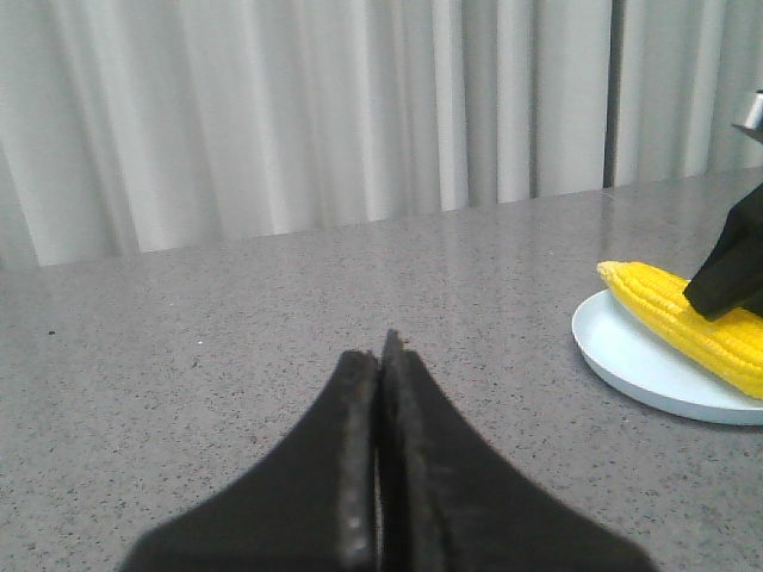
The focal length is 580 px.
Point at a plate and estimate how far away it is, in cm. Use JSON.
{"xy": [626, 354], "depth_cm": 44.7}
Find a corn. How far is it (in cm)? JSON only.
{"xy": [727, 344], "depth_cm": 38.7}
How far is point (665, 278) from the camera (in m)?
0.464
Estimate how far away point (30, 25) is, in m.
0.681
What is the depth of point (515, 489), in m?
0.072
